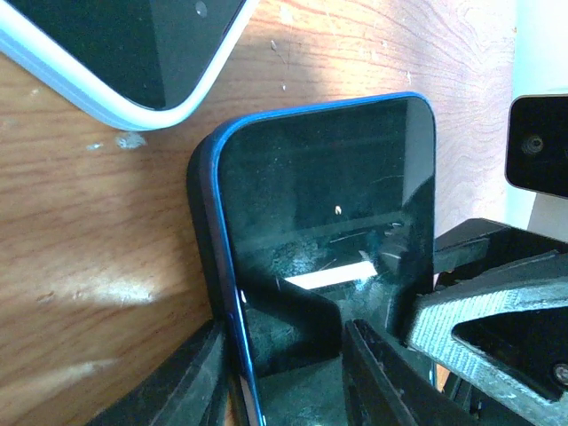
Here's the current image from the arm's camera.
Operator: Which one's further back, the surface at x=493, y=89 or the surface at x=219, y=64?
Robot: surface at x=493, y=89
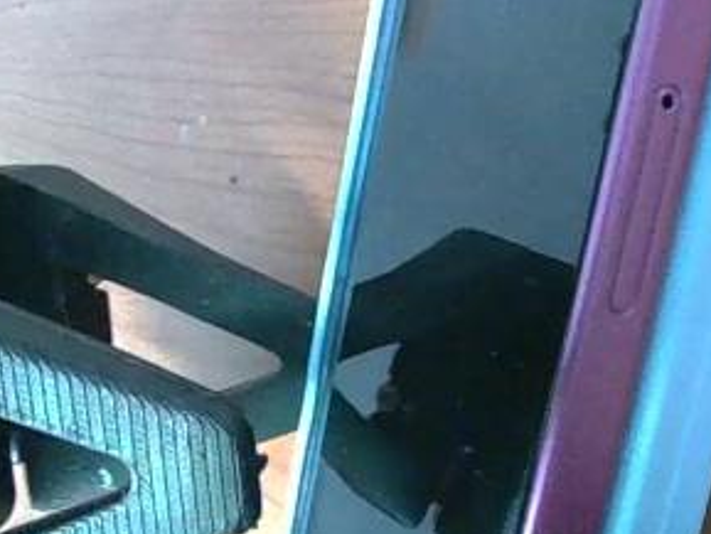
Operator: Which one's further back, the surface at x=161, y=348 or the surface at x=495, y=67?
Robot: surface at x=161, y=348
